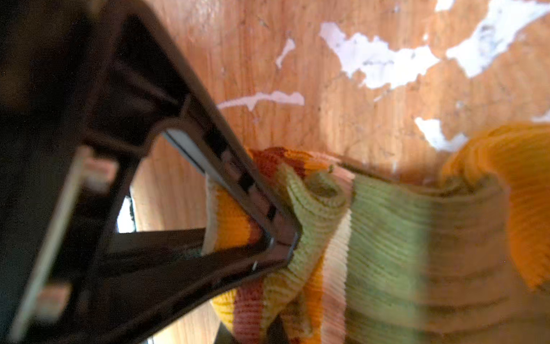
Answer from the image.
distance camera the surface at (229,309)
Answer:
roughly 0.073 m
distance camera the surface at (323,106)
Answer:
roughly 0.093 m
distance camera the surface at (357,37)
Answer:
roughly 0.088 m
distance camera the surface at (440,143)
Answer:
roughly 0.089 m
